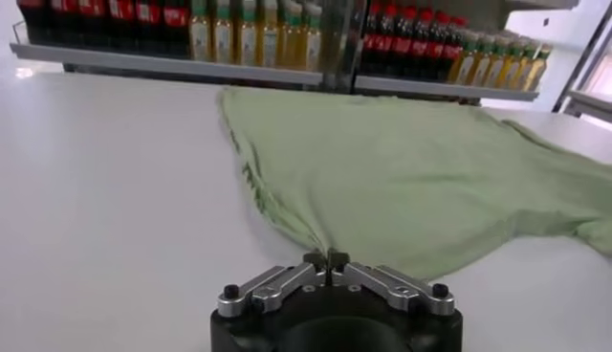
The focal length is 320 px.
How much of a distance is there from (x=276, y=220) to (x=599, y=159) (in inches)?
24.27

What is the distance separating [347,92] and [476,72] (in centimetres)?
59.0

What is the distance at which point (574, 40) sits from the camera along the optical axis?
1.881 metres

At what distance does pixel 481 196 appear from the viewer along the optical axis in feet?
1.120

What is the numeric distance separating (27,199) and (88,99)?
23.2 centimetres

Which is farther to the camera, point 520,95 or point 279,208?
point 520,95

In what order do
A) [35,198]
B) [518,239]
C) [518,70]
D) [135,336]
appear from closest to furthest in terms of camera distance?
[135,336] < [35,198] < [518,239] < [518,70]

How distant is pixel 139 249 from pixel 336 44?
0.931 metres

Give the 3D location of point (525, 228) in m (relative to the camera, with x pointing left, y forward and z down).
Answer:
(-0.220, 0.314, 0.047)

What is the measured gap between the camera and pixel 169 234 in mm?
249

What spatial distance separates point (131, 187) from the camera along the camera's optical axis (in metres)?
0.289

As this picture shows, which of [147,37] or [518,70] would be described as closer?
[147,37]

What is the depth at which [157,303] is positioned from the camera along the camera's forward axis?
0.647ft

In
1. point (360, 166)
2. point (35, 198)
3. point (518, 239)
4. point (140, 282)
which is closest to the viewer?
point (140, 282)

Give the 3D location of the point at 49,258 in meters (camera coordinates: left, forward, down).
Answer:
(0.175, 0.212, 0.053)

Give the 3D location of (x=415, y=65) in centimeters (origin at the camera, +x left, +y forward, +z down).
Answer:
(-40.7, 117.1, -43.0)

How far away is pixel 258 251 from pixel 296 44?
935 millimetres

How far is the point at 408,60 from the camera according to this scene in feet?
3.791

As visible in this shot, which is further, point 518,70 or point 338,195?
point 518,70

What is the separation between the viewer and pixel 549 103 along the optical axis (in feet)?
6.851

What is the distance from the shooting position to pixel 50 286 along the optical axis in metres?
0.195

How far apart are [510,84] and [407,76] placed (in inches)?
18.91

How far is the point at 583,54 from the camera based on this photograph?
3.973 feet
